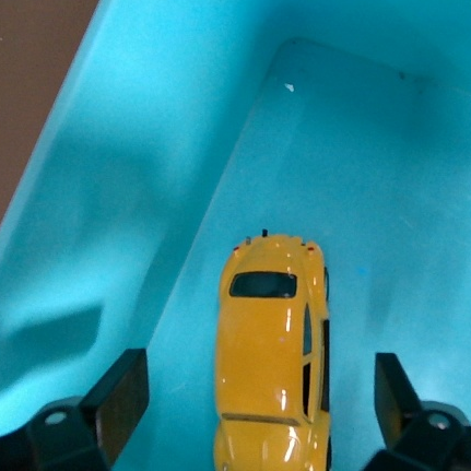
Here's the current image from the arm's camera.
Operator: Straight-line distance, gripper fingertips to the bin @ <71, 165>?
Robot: 3.9 in
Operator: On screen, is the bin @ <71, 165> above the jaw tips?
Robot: yes
